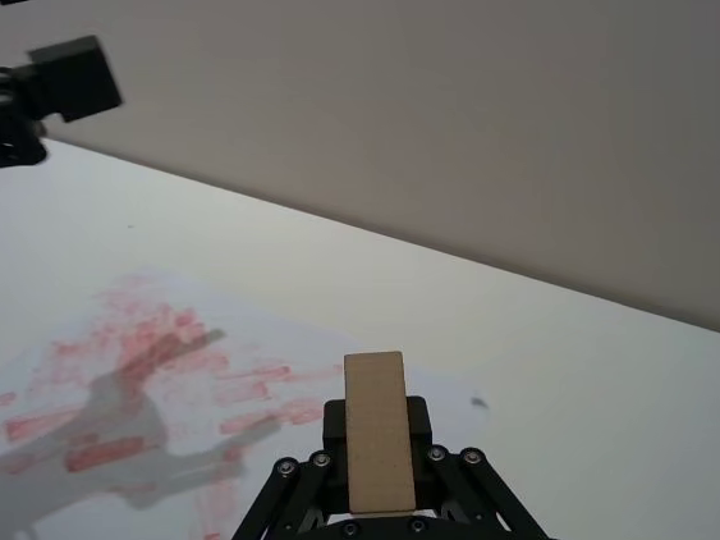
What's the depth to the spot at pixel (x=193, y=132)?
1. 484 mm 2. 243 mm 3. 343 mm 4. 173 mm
1.
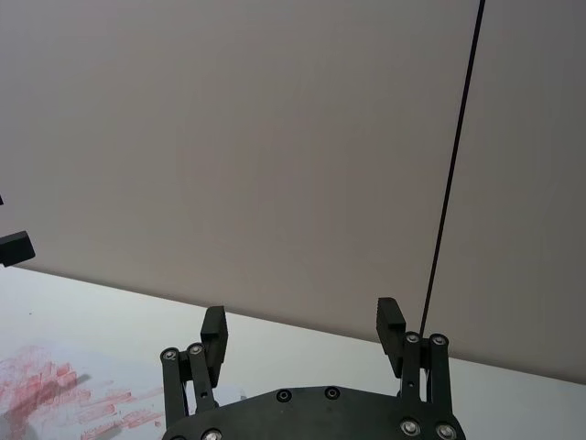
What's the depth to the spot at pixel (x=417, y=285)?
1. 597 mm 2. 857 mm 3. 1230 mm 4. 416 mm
4.
